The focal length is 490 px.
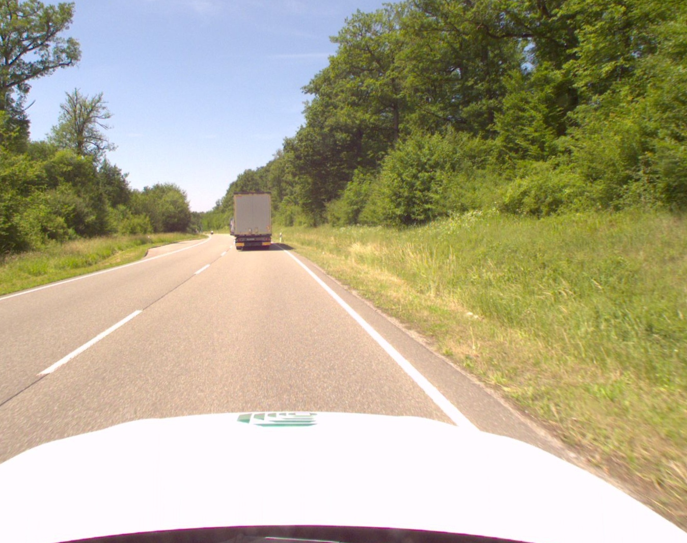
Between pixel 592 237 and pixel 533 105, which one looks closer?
pixel 592 237

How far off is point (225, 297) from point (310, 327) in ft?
12.4

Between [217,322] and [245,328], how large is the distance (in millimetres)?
835

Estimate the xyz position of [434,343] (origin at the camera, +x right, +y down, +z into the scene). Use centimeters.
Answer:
(109, 88, 663)

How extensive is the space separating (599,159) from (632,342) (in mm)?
9391

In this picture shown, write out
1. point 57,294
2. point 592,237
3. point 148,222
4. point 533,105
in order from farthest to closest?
point 148,222 → point 533,105 → point 592,237 → point 57,294

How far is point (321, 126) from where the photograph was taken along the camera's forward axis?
6827 cm

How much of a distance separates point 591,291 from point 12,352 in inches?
359

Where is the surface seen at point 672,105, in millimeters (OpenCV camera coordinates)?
(8311, -4277, 13776)

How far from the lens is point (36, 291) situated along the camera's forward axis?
1205 centimetres

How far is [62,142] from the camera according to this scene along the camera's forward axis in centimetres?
7121

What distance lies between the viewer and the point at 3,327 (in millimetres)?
7315

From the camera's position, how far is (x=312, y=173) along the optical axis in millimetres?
70445

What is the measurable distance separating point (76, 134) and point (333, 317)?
79.2m

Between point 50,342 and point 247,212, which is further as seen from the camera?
point 247,212

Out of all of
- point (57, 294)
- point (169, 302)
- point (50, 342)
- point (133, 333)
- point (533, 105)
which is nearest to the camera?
point (50, 342)

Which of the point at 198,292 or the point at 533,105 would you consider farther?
the point at 533,105

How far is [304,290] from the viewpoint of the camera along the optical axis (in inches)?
462

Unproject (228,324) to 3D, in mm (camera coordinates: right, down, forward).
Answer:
(-1863, 826, 7739)

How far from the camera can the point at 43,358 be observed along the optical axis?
558 cm

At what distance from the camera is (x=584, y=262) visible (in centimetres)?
1078

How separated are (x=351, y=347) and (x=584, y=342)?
9.27 feet

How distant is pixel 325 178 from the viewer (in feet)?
230
